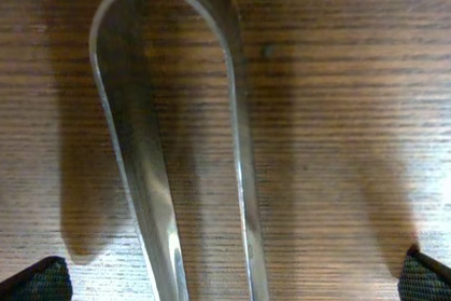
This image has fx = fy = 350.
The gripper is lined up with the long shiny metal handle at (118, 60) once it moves 1 inch to the left and 2 inches up.
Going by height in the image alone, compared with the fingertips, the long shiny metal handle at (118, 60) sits higher.
